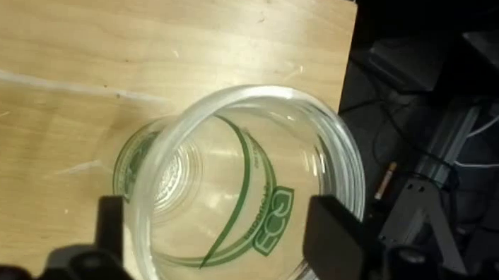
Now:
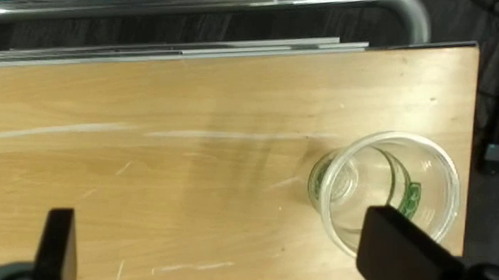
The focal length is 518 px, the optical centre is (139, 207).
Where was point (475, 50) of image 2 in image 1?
[352, 6]
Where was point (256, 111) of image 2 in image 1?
[38, 37]
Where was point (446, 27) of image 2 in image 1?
hidden
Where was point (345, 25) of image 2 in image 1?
hidden
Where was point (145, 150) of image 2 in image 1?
out of view
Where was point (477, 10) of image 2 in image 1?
hidden
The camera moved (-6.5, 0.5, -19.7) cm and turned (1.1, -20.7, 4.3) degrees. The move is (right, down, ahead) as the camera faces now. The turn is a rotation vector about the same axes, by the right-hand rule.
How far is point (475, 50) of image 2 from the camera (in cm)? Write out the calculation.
Same point in image 1: (352, 6)
Lens distortion: small
With the camera's turn undone = (352, 6) rotated by (-1.1, 20.7, -4.3) degrees = (597, -60)
Shift in x = 597 − 475 = 122 px
Pixels from centre = 597 − 139 = 458 px
Depth = (focal length × move right − pixels from centre × move ahead) ÷ shift = (518 × (-6.5) − 458 × (-19.7)) ÷ 122 = (-3367 − (-9022.6)) ÷ 122 = 5655.6 ÷ 122 = 46.4 cm
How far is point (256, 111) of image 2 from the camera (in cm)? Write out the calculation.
Same point in image 1: (38, 37)
Lens distortion: small
With the camera's turn undone = (38, 37) rotated by (-1.1, 20.7, -4.3) degrees = (215, 50)
Shift in y = 50 − 111 = -61 px
Pixels from centre = 50 − 207 = -157 px
Depth = (focal length × move down − pixels from centre × move ahead) ÷ shift = (518 × 0.5 − (-157) × (-19.7)) ÷ (-61) = (259 − 3092.9) ÷ (-61) = -2833.9 ÷ (-61) = 46.5 cm
